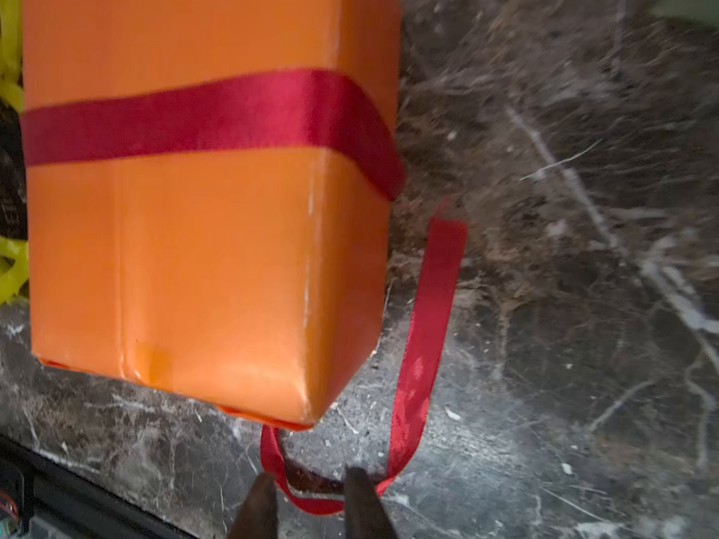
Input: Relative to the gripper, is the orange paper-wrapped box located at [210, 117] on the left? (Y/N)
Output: Y.
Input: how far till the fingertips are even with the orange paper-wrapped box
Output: Approximately 6 cm.
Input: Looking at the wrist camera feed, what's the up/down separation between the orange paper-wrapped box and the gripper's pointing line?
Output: About 8 cm up.
